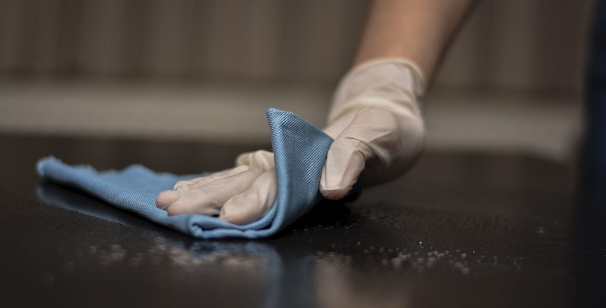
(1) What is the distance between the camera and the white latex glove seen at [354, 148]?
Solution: 57.8 cm
